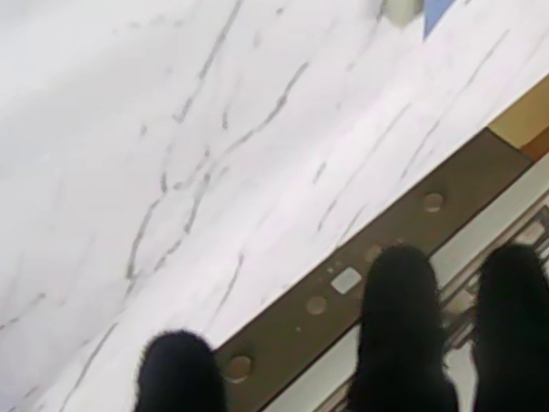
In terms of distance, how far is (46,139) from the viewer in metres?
0.216

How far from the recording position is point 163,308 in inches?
14.12

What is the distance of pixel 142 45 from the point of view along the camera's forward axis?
0.216 m

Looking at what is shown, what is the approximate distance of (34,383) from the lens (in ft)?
1.037

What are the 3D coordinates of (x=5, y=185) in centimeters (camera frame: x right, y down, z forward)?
(-8.1, -0.5, 21.8)

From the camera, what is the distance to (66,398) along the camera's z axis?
353mm

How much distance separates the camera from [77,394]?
1.173 feet

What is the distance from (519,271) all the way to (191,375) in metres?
0.062

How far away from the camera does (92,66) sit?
20.8cm

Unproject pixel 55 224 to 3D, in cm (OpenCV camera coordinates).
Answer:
(-7.6, 0.8, 24.8)

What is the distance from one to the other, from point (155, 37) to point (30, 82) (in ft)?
0.135

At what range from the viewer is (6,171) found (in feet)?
0.700

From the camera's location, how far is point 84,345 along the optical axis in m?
0.325

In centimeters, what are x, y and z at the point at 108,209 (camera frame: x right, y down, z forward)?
(-6.2, 0.3, 26.5)
